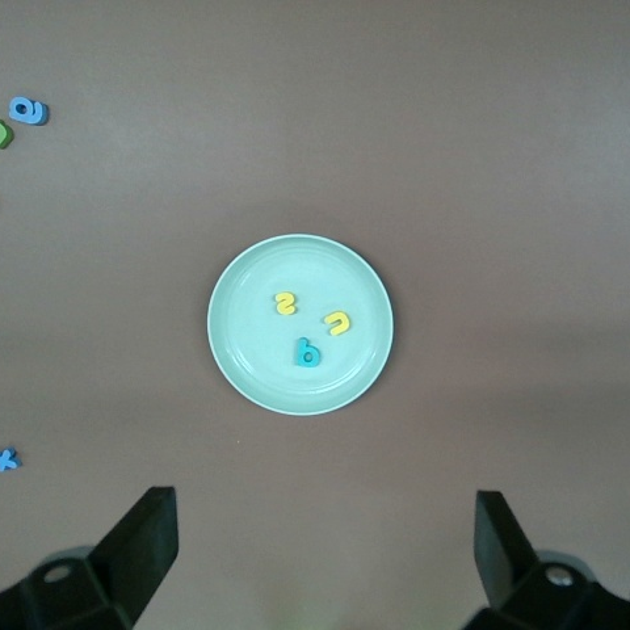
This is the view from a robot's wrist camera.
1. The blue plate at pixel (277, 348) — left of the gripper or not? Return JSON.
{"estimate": true}
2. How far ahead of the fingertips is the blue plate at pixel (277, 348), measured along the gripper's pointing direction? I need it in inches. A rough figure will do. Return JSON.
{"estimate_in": 16}
